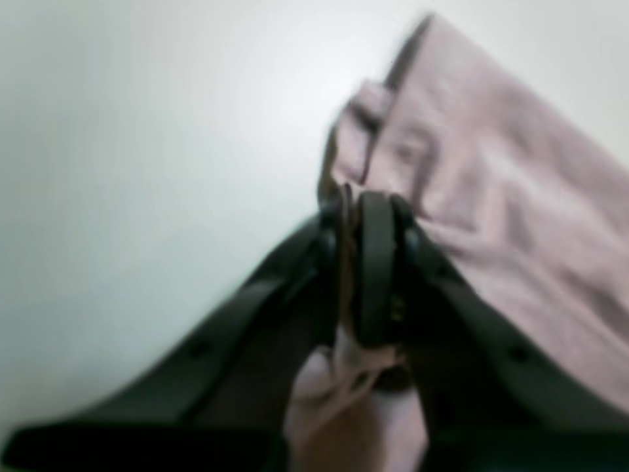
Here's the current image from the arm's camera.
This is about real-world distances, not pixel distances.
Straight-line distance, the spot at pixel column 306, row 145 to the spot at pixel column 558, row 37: 0.12 meters.
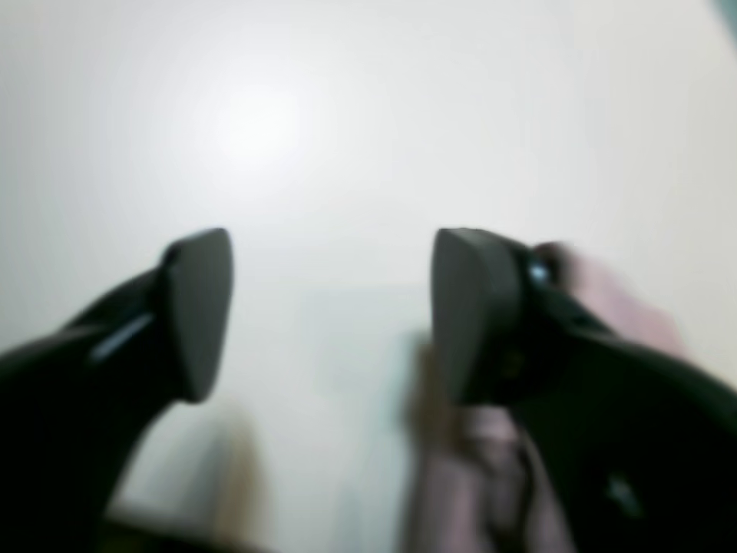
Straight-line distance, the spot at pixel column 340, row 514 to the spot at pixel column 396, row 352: 0.09 meters.
